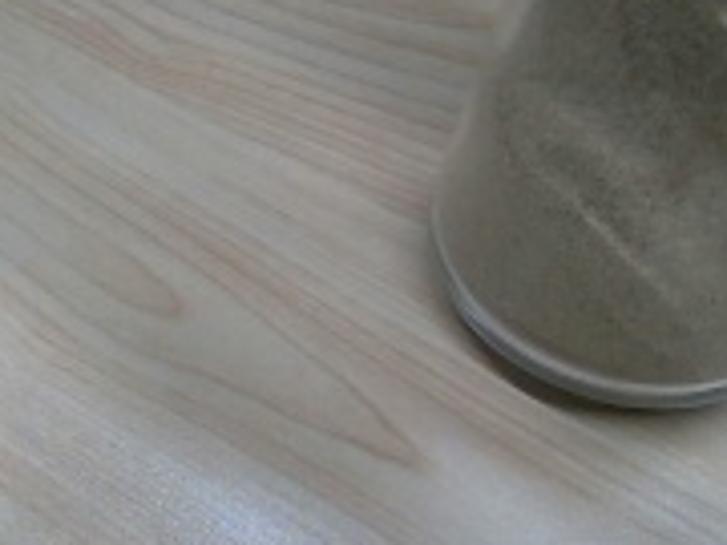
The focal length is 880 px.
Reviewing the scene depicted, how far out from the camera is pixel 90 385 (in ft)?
0.429

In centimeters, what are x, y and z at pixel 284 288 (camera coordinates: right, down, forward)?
(-1.4, 0.3, 15.0)

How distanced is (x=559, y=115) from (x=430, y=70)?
0.090 meters

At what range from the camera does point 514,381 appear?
0.143 meters

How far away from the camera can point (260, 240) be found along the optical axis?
15.8 centimetres

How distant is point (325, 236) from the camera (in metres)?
0.161

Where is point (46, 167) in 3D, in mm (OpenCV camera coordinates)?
(-60, -20, 163)

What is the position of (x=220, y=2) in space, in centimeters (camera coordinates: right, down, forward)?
(-3.5, -6.6, 21.5)

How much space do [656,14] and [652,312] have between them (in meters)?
0.042

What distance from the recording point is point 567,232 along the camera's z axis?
125 millimetres

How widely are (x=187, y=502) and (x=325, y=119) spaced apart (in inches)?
3.68

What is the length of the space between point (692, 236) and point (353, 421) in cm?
5.5

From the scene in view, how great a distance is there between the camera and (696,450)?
0.453 feet

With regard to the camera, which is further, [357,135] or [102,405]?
[357,135]

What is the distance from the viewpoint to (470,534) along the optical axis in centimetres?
12.3

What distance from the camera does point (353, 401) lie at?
0.136 metres

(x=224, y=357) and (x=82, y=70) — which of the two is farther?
(x=82, y=70)

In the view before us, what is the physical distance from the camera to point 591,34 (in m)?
0.112

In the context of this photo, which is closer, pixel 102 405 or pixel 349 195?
pixel 102 405

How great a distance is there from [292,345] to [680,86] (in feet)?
0.226
